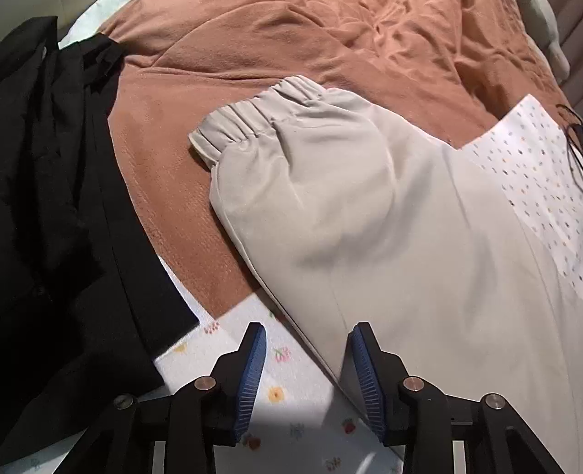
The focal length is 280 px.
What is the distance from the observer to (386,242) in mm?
145

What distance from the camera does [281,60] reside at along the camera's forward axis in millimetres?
223

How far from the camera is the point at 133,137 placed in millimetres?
164

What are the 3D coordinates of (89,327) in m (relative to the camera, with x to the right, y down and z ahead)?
(-0.074, 0.031, 0.080)

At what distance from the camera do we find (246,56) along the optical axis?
0.698 feet

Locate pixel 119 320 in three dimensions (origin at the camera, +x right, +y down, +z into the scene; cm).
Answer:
(-6.5, 3.0, 8.8)

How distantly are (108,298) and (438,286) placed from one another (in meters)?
0.167

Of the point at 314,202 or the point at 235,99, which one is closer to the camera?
the point at 314,202

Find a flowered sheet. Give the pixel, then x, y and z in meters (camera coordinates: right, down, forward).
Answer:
[304,465], at (0.004, 0.096, 0.091)

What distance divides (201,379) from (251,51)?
9.91 inches

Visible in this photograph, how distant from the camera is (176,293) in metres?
0.118

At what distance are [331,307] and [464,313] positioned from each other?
3.54 inches

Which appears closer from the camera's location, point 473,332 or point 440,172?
point 473,332

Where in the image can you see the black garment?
(30, 214)

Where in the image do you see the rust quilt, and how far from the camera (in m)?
[259,21], 0.209 m

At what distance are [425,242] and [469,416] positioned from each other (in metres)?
0.112

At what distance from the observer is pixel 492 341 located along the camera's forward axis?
0.447 ft

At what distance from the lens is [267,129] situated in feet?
0.542

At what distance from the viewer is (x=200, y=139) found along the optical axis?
16.0 centimetres

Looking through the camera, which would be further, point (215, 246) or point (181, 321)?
point (215, 246)
